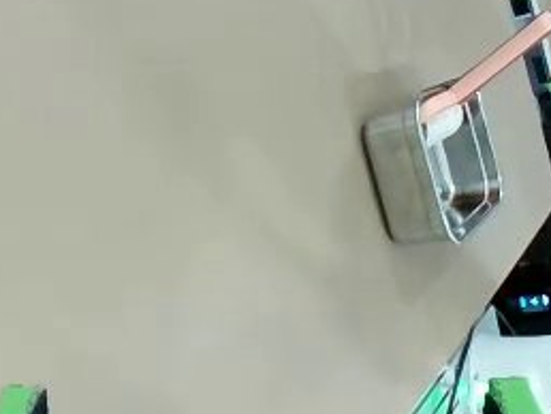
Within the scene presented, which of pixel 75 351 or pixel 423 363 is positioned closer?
pixel 75 351

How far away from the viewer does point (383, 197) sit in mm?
633

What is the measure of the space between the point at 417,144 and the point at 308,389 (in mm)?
212

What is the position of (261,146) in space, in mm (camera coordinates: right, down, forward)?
(-9, -39, 498)

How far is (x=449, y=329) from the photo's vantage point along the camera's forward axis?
2.331 feet

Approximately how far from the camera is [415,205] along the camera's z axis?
1.994 ft

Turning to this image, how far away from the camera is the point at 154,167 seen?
40.9cm

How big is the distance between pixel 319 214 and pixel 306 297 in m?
0.065

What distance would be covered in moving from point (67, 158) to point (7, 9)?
0.250ft

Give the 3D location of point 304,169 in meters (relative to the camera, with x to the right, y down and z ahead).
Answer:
(0.020, -0.026, 0.538)

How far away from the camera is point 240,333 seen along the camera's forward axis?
44.6 cm

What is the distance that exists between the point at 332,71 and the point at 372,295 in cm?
17.7

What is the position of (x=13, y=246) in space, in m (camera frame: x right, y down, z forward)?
(-0.113, 0.017, 0.322)

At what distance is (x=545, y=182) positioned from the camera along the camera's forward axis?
1144mm

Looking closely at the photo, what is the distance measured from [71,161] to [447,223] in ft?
1.102

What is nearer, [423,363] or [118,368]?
[118,368]

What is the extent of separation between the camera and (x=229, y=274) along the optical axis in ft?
1.469

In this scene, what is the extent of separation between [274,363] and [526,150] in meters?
0.725

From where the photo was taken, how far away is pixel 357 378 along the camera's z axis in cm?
55.0

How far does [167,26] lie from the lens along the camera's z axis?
43.7 cm
